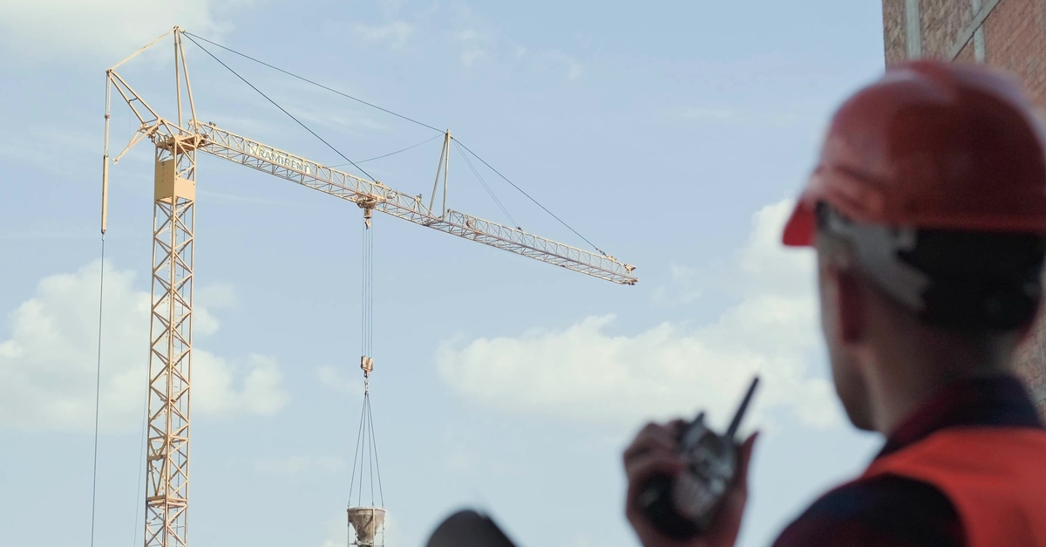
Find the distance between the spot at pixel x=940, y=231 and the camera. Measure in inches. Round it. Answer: Approx. 78 inches.
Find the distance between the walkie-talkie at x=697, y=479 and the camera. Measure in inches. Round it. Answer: Approx. 81 inches.
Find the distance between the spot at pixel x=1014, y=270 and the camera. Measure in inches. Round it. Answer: Approx. 79 inches.
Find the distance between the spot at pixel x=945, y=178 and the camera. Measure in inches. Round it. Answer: Approx. 77 inches.
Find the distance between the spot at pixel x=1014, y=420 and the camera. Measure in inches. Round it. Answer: Approx. 77 inches.
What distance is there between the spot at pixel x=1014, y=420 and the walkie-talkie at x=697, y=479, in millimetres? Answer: Approx. 314 millimetres.
